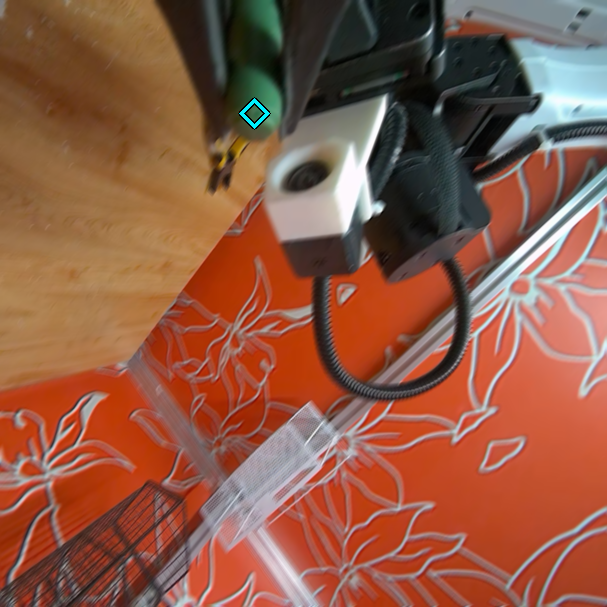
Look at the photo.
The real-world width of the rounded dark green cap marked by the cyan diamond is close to 1.2 cm.
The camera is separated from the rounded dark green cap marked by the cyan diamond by 7.2 cm.
